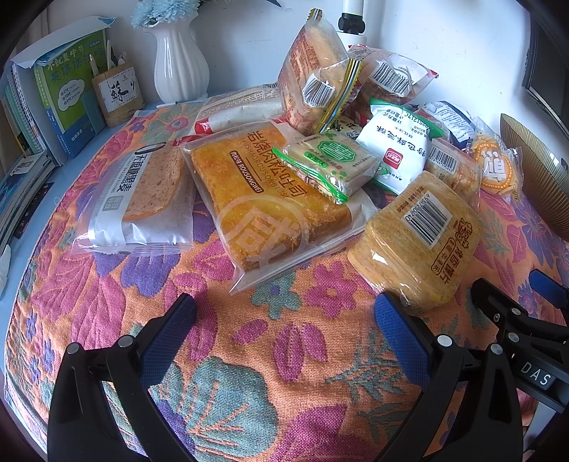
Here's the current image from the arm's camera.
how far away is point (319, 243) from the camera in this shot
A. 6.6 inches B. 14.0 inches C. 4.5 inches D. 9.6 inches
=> C
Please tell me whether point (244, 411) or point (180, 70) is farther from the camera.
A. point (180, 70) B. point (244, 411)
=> A
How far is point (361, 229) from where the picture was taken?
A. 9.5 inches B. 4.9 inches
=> B
